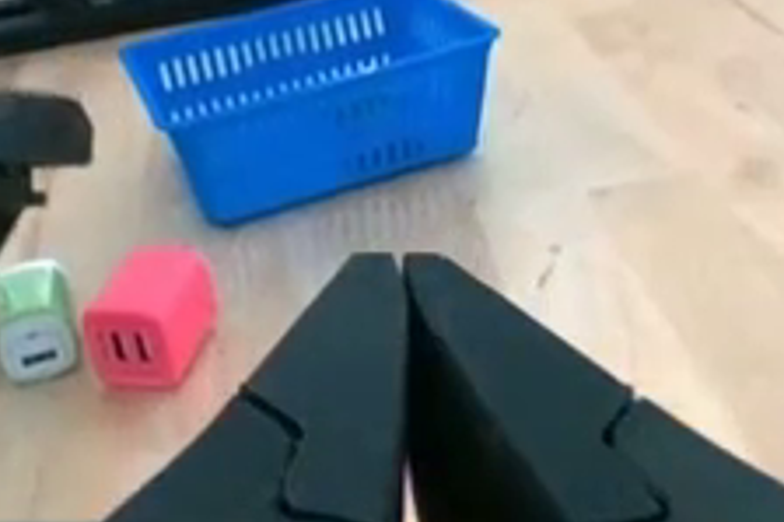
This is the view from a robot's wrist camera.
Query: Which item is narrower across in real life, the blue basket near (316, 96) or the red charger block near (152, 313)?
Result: The red charger block
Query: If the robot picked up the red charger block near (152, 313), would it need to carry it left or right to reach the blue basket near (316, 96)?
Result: Right
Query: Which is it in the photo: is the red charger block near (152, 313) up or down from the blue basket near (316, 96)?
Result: Down
